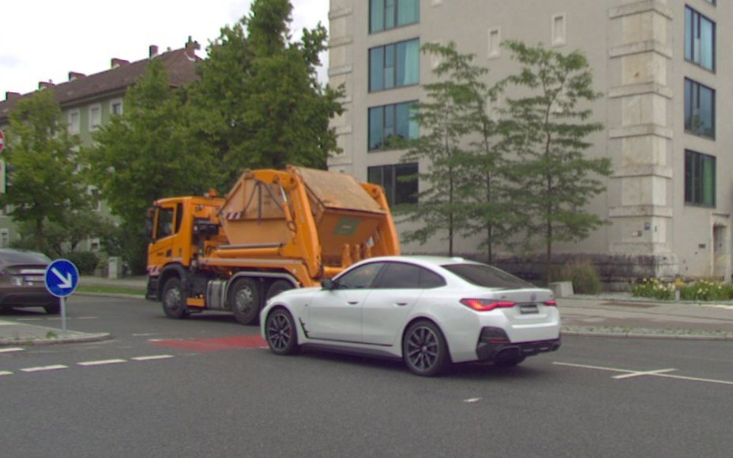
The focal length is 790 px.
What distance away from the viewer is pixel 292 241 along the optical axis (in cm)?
1690

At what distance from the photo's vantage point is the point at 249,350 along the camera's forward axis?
12.5 m

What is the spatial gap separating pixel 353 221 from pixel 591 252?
16326mm

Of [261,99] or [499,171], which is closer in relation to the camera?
[261,99]

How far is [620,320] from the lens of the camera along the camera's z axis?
9.17 m

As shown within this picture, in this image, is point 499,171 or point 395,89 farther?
point 395,89

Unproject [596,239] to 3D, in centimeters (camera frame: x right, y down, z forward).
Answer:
(880, 39, 2953)

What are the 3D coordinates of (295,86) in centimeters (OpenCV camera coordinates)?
(-212, -426, 2473)

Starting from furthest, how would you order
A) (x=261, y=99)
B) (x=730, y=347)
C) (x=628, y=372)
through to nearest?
1. (x=261, y=99)
2. (x=730, y=347)
3. (x=628, y=372)

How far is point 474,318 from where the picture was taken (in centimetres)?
893

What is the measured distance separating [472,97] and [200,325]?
1439cm

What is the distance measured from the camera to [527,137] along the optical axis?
29.5m

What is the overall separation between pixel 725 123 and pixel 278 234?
79.6ft

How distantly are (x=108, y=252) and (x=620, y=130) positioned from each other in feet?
120

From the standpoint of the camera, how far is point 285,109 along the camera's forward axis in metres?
24.7

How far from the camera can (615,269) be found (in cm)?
2871

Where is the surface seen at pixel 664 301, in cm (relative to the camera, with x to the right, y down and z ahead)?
(932, 219, 2388)

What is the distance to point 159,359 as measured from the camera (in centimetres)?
1130

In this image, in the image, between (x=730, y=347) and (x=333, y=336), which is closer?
(x=333, y=336)

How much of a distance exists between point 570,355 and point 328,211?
792 cm

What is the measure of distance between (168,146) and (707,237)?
71.9 feet

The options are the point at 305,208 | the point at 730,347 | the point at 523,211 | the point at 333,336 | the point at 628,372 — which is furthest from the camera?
the point at 523,211

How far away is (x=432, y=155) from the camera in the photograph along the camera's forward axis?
30.6 metres
